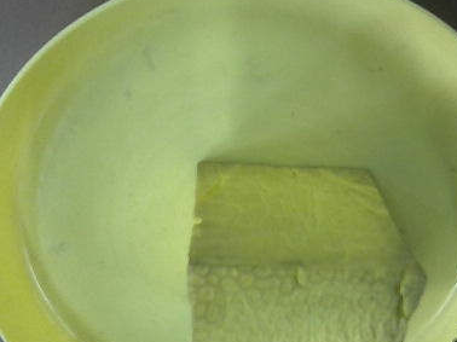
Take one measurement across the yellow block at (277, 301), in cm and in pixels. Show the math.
Real size ≈ 5.6 cm
Opposite edges: (189, 299), (417, 305)
Apparent size = √((417 − 189)² + (305 − 299)²) = 228 px
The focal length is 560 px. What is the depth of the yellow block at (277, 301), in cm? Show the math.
Distance = focal length × real size / apparent size = 560 × 5.6 / 228 = 13.8 cm
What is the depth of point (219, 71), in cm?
17.6
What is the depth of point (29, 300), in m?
0.199
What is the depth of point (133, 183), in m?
0.190
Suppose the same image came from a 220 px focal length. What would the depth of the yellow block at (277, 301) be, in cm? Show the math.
Distance = focal length × real size / apparent size = 220 × 5.6 / 228 = 5.4 cm
